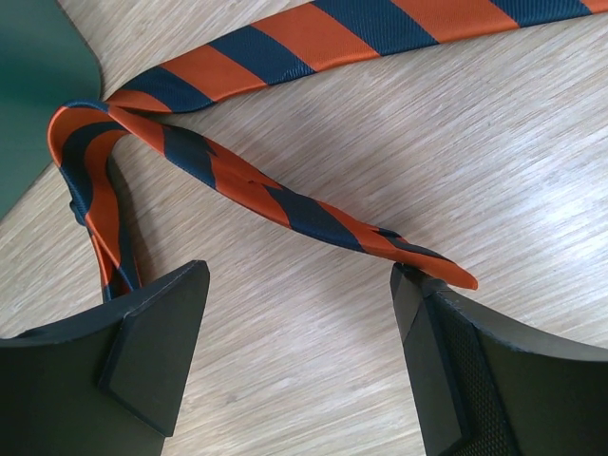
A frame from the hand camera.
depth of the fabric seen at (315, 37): 174 millimeters.
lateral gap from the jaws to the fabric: Right by 7 millimeters.
